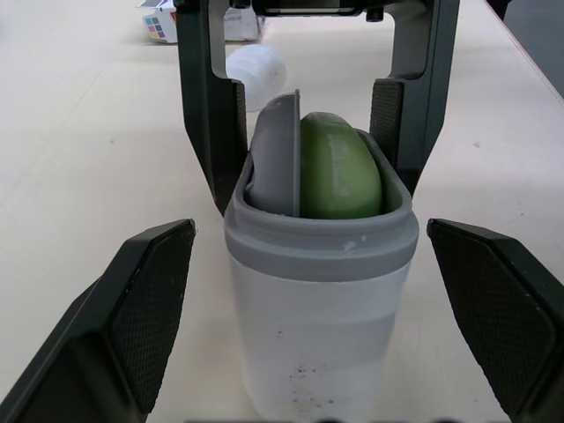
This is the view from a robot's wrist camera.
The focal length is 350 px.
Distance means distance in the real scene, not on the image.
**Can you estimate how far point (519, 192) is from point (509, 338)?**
14.6 centimeters.

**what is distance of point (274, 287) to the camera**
7.6 centimeters.

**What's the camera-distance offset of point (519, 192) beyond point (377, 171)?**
10.1 centimeters.

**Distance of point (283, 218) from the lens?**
7.2 centimeters.

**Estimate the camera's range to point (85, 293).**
7.1 centimeters.

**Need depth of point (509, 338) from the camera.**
6.7 centimeters.

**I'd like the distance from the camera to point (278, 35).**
33.0 centimeters.

